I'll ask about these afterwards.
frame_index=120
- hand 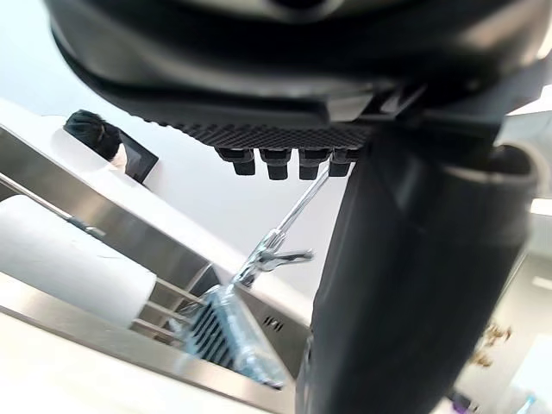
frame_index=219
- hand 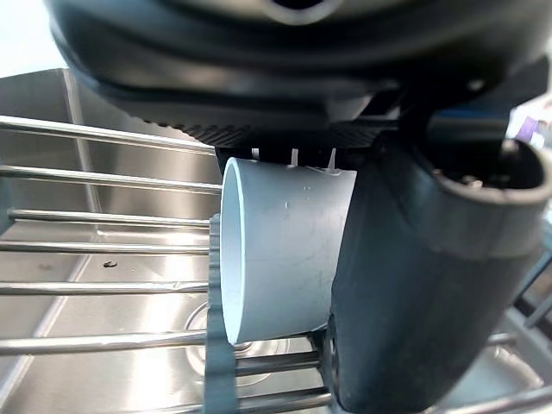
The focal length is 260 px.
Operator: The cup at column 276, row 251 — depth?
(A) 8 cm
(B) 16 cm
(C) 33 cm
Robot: (A) 8 cm
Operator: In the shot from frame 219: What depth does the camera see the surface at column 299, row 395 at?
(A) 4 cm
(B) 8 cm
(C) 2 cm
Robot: (B) 8 cm
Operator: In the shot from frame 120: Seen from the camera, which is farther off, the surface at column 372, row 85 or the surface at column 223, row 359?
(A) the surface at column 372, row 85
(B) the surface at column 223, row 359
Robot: (B) the surface at column 223, row 359
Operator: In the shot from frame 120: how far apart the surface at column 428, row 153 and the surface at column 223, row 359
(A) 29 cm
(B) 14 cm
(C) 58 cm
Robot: (A) 29 cm
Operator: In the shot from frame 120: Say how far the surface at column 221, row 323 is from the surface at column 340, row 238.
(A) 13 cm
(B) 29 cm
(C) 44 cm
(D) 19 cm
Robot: (B) 29 cm
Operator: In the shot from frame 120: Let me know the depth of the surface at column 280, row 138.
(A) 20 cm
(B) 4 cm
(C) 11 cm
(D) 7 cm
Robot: (D) 7 cm
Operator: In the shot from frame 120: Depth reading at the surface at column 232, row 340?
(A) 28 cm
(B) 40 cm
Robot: (A) 28 cm
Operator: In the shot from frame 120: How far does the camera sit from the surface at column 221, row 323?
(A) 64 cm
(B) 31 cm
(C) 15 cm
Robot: (B) 31 cm
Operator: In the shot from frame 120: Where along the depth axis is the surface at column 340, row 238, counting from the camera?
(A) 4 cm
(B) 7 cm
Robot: (B) 7 cm
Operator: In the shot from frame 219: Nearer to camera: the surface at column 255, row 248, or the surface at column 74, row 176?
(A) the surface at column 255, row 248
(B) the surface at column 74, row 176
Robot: (A) the surface at column 255, row 248
